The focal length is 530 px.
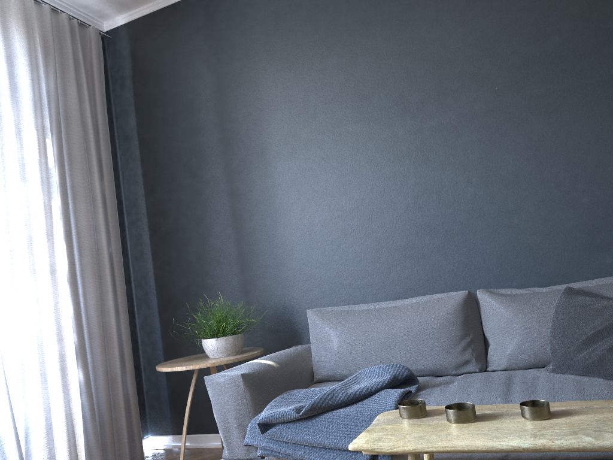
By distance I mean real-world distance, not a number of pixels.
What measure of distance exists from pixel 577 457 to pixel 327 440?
85cm

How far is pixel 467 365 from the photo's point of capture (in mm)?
2455

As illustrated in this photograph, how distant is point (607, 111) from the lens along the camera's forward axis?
2561 millimetres

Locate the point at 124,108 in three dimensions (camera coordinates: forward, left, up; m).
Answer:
(3.75, 1.29, 0.92)

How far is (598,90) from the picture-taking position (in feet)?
8.46

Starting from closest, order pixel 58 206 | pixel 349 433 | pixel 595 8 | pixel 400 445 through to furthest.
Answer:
pixel 400 445
pixel 349 433
pixel 595 8
pixel 58 206

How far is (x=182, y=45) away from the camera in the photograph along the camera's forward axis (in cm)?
357

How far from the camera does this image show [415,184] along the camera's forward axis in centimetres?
292

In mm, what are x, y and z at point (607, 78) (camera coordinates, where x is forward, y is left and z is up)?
(2566, -1454, 772)

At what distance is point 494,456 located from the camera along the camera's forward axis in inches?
71.6

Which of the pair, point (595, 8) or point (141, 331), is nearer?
point (595, 8)

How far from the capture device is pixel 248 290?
3314 mm

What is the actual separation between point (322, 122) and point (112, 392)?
79.2 inches

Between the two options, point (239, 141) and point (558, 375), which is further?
point (239, 141)

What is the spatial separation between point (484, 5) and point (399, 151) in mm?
870

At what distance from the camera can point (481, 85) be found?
9.17 feet

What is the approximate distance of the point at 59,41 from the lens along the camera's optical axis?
3206 mm

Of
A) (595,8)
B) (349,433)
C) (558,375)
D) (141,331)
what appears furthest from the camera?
(141,331)

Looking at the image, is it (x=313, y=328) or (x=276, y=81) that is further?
(x=276, y=81)

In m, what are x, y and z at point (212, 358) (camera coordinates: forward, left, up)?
(2.86, 0.51, -0.65)

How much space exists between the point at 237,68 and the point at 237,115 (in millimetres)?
301

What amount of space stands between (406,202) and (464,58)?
2.70 feet

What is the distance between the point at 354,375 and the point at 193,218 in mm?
1654
